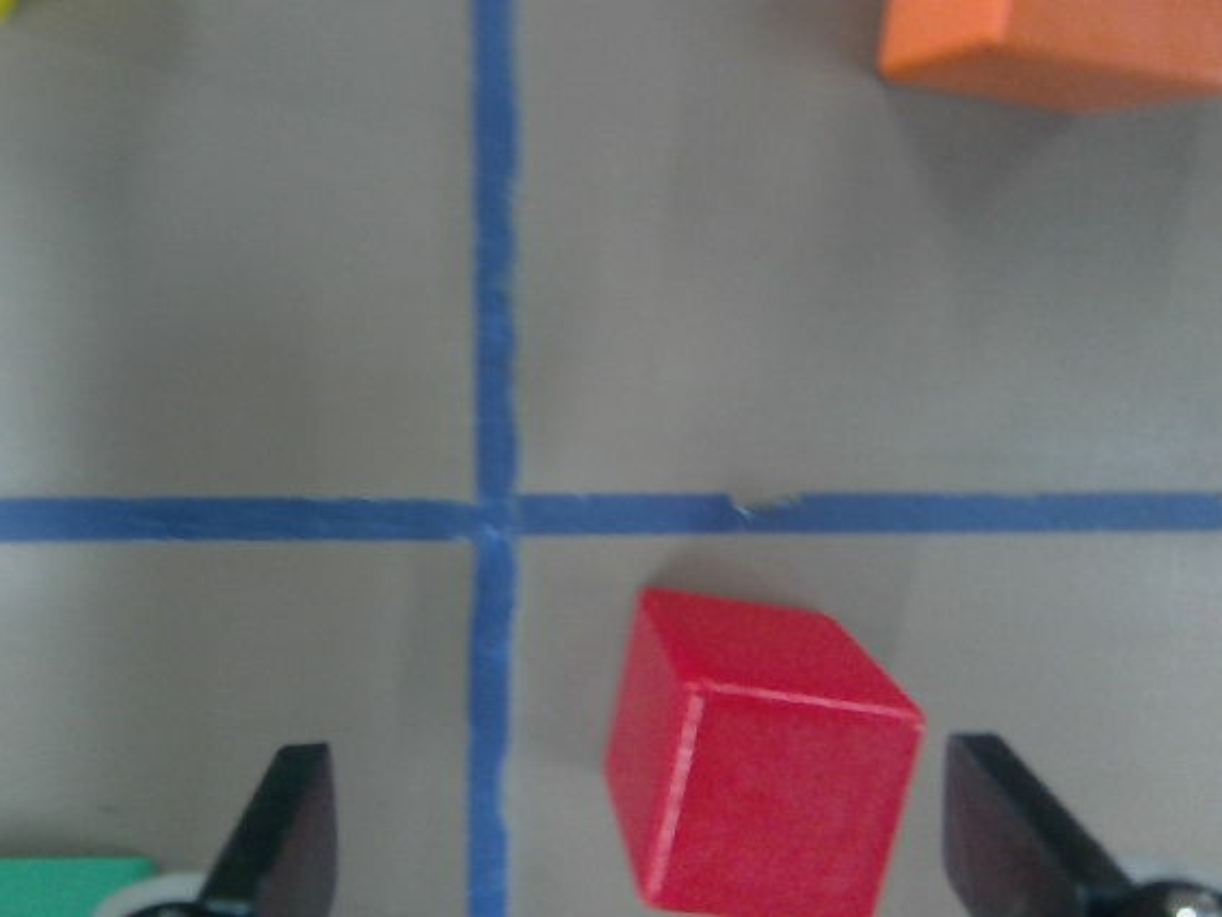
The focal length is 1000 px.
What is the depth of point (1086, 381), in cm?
23.5
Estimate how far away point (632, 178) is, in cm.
21.5
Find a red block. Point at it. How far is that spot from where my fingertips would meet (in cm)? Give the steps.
Where the fingertips would meet: at (630, 761), depth: about 16.0 cm
Red block: at (766, 742), depth: about 19.3 cm
Ahead = object depth - fingertip depth = 19.3 - 16.0 = 3.3 cm
Right of the fingertips: about 2.9 cm
Down from the fingertips: about 0.8 cm
Straight-line distance = sqrt(ahead^2 + right^2 + down^2) = sqrt(3.3^2 + 2.9^2 + 0.8^2) = 4.5 cm
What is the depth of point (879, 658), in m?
0.245
